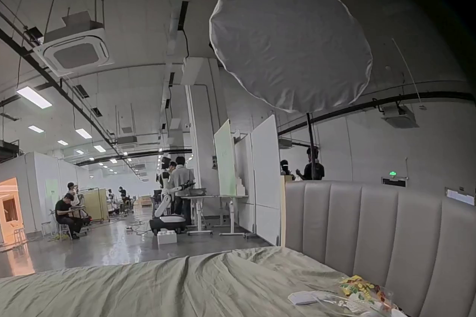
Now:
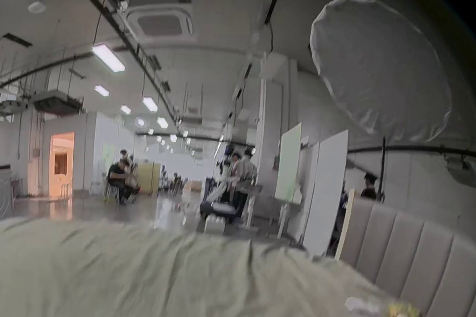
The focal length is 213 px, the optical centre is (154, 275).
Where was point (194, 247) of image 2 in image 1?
[126, 282]
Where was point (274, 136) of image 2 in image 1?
[207, 136]
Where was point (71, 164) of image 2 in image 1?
[20, 208]
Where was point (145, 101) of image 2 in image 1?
[78, 131]
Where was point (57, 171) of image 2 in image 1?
[8, 217]
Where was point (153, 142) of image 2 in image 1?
[96, 169]
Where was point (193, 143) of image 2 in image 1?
[135, 161]
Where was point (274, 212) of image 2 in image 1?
[222, 209]
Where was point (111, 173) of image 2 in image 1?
[58, 210]
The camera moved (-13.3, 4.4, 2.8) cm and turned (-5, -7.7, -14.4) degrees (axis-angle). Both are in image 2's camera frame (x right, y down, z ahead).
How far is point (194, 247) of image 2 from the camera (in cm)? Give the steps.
Same point in image 1: (126, 282)
Lens distortion: small
With the camera's turn undone = (126, 282) rotated by (5, 7.7, 14.4) degrees = (156, 260)
Shift in x = 156 - 194 = -38 px
Pixels from centre = 156 - 154 = 2 px
Depth = (focal length * move right - pixels from centre * move ahead) / shift = (213 * (-13.3) - 2 * 2.8) / (-38) = (-2832.9 - 5.6) / (-38) = -2838.5 / (-38) = 74.7 cm
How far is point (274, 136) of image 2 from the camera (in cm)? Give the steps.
Same point in image 1: (207, 136)
Lens distortion: too large to triangulate
Depth: about 429.6 cm
